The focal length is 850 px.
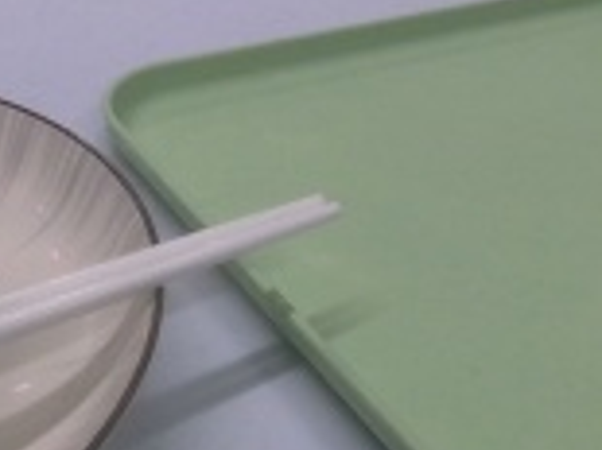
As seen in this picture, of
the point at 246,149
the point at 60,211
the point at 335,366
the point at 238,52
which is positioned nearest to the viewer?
the point at 335,366

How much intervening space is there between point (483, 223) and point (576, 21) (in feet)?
0.604

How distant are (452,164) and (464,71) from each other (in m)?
0.071

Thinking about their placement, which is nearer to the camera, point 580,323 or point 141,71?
point 580,323

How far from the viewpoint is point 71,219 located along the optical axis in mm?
212

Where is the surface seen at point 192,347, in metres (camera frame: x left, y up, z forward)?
(0.028, -0.031, 0.208)

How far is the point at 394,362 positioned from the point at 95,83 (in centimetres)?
16.4

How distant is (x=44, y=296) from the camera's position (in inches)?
6.64

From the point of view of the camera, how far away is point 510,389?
21.0cm

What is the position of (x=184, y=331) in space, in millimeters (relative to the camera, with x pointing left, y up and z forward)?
(30, -27, 212)

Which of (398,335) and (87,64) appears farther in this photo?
(87,64)

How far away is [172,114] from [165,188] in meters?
0.056

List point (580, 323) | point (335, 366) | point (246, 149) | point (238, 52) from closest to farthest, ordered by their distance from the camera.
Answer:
point (335, 366) → point (580, 323) → point (246, 149) → point (238, 52)

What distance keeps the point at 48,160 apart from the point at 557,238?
5.99 inches

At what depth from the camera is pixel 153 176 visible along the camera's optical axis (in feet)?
0.811

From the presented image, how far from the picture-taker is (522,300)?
240 mm

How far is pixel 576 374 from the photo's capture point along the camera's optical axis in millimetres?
220

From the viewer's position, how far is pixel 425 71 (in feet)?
1.131

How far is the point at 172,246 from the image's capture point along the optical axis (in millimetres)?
181

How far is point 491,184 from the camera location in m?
0.285

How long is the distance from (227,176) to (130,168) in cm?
3.1

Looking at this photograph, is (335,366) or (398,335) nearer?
(335,366)

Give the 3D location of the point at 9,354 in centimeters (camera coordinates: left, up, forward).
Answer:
(6.7, -3.0, 18.5)
